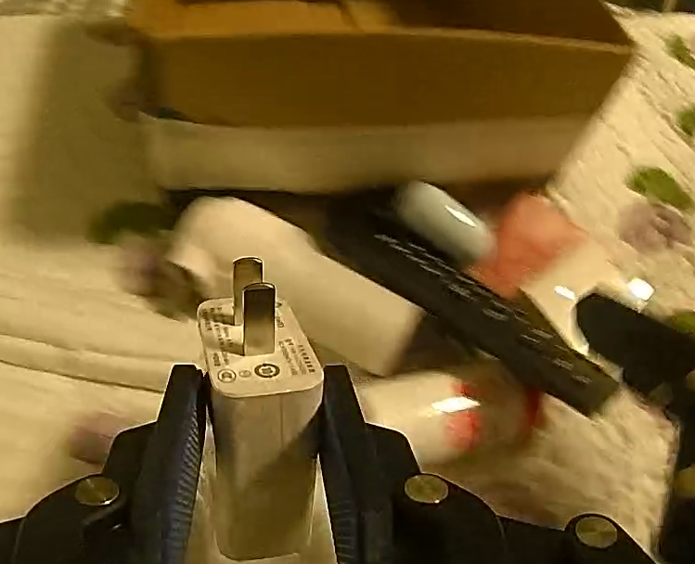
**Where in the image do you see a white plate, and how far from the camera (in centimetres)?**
I'd need a view that shows the white plate, and this one doesn't.

**Please report the distance between the lens and the white plug adapter. Roughly is fine.**
Roughly 10 centimeters.

